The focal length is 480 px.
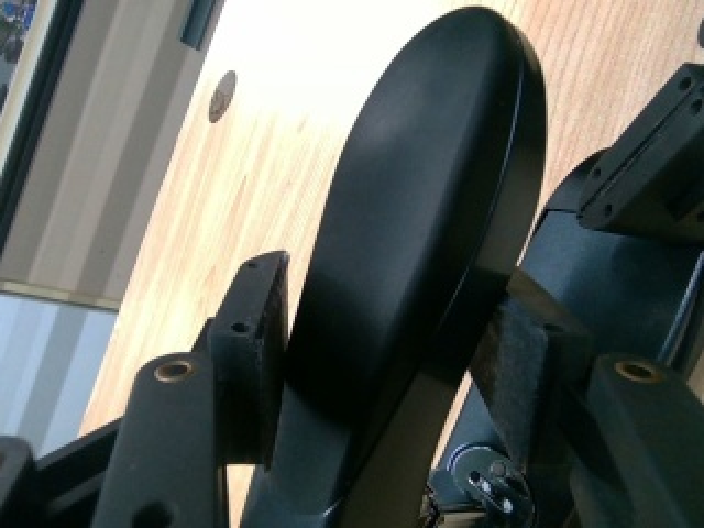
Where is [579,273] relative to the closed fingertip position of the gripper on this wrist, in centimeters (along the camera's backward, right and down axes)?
(-2.6, 6.2, -0.4)

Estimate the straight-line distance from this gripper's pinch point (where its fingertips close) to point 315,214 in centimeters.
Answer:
16.2

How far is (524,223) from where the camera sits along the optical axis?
7.4 centimetres

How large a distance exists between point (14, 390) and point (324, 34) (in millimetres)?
1370

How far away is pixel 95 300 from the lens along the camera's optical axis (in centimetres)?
135.6

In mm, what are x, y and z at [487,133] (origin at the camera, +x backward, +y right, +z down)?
(-65, 18, -18)

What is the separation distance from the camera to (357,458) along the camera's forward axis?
72 millimetres

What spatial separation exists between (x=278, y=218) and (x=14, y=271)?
1267 millimetres

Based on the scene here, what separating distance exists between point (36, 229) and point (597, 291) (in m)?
1.451

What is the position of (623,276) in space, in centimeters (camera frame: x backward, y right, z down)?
(-13.2, 7.3, 0.3)

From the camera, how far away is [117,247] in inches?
55.33

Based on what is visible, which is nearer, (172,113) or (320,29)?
(320,29)

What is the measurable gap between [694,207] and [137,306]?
458mm

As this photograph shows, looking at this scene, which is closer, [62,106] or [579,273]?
[579,273]

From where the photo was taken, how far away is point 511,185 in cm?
6.8

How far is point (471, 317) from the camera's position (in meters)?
0.074

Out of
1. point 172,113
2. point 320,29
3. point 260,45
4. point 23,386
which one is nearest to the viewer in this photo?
point 320,29

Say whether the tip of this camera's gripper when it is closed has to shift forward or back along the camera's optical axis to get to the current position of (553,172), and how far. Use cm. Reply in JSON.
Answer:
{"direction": "forward", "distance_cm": 5.6}

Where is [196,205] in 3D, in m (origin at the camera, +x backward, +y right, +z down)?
(-0.405, -0.134, -0.050)

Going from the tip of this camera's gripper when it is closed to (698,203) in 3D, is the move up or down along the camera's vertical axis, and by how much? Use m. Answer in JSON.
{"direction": "up", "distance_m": 0.020}

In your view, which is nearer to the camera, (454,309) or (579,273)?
(454,309)

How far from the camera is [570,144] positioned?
16.7cm

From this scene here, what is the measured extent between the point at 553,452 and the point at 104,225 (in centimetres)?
151.0

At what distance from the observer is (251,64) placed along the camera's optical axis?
388mm

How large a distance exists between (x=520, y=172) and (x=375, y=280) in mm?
26

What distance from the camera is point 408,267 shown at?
0.224ft

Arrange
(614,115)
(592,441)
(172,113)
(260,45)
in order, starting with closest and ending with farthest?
(592,441), (614,115), (260,45), (172,113)
